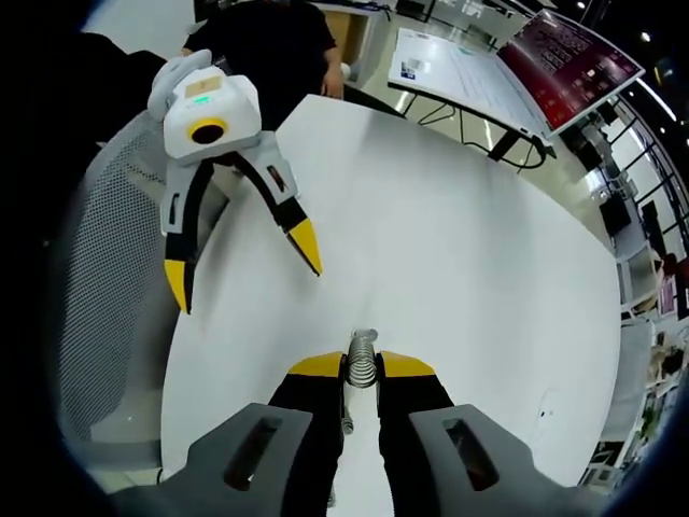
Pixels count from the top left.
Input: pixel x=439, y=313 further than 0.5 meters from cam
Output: no
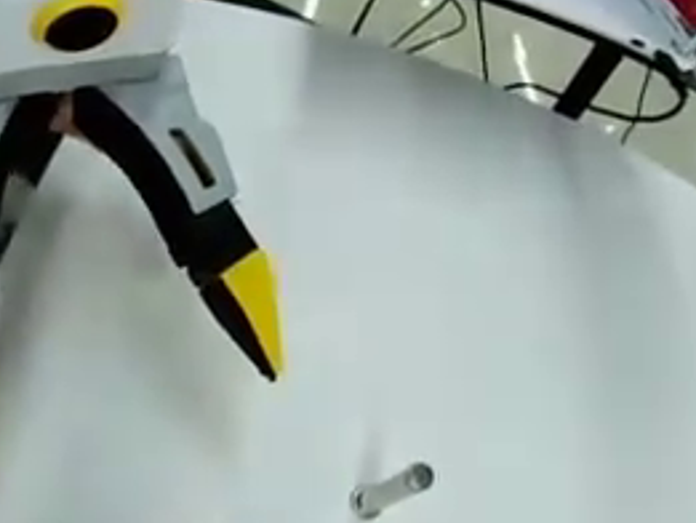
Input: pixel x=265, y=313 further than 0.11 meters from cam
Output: yes
